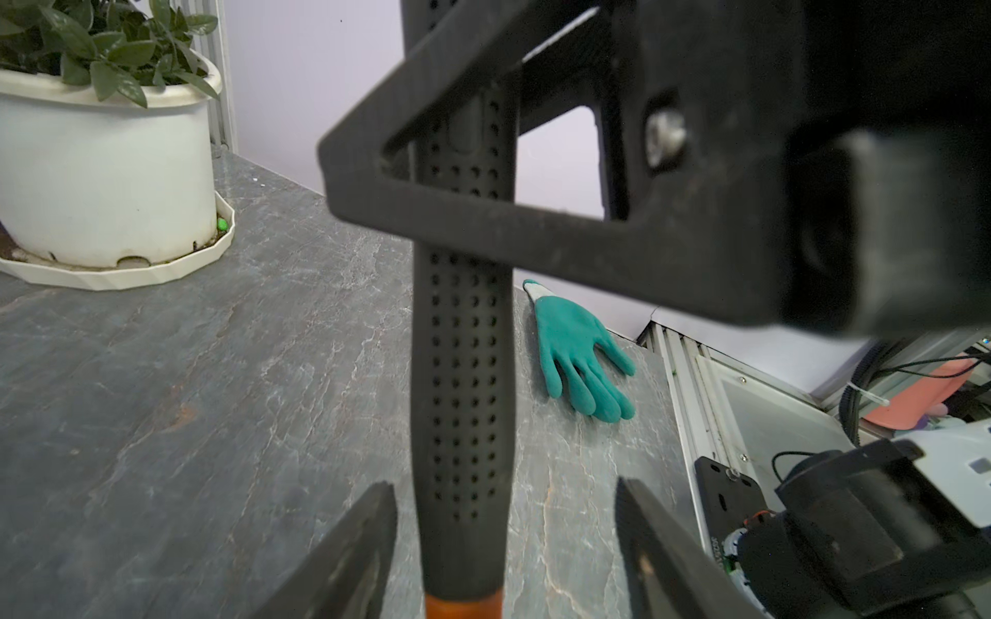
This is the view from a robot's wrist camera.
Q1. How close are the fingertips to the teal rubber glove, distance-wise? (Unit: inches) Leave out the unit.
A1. 13.0

